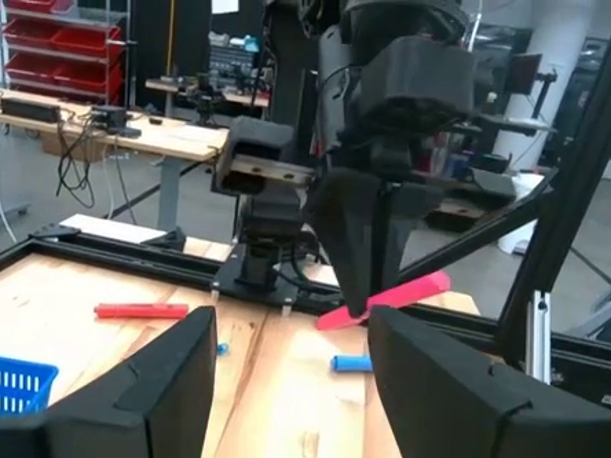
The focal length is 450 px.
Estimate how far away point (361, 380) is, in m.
0.532
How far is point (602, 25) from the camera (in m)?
3.813
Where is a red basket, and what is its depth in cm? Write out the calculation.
Position in the image: (26, 32)
Edges: (4, 29), (52, 35)
Size in pixels = sqrt((52 - 4)^2 + (35 - 29)^2) = 48 px
Physical size: about 46.1 cm
Distance = focal length * physical size / size in pixels = 450 * 46.1 / 48 = 432.2 cm
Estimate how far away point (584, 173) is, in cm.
51.8
